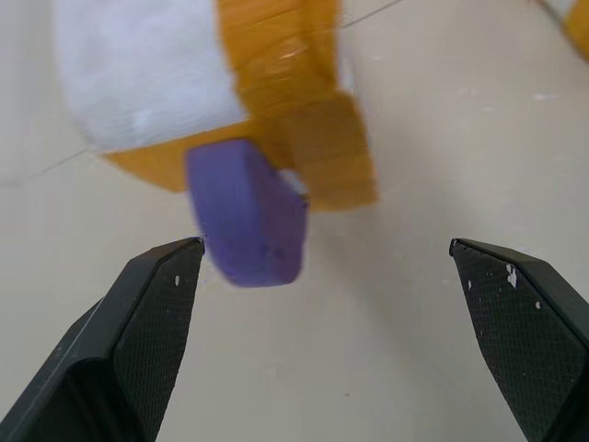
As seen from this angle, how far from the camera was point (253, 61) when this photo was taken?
116 millimetres

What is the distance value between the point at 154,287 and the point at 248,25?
88 mm

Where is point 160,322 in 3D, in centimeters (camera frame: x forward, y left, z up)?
(7.3, 2.7, -2.0)

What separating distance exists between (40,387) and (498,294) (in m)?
0.089

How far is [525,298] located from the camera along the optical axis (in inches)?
2.81

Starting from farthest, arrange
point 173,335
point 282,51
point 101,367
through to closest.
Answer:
point 282,51, point 173,335, point 101,367

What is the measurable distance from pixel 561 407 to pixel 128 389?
7.4 centimetres

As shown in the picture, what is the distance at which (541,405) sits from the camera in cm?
6.6

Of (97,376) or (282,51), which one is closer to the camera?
(97,376)

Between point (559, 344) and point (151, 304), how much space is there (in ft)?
0.242

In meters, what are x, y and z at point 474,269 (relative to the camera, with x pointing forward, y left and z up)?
(0.092, -0.046, -0.012)

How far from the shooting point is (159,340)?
0.072 m

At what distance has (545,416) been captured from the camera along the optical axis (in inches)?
2.56

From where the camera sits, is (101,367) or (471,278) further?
(471,278)

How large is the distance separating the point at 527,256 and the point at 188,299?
0.263 feet

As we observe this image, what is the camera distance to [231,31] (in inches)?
4.59

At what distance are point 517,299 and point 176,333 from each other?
0.073m

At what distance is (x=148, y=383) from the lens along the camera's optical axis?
0.067 meters

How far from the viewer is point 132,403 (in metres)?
0.062

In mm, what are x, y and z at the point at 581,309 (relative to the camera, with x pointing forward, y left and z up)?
(64, -52, -16)

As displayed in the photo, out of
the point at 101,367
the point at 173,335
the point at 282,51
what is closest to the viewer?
the point at 101,367

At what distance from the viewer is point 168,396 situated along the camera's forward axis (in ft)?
0.246
